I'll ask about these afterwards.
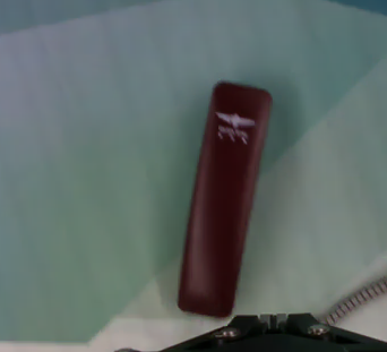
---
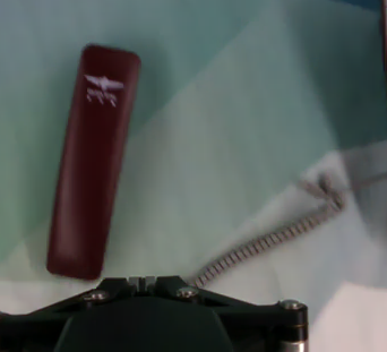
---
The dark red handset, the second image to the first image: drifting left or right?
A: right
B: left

A: right

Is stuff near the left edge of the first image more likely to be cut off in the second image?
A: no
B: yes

B: yes

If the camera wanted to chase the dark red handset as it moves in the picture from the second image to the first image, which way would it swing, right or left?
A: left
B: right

B: right

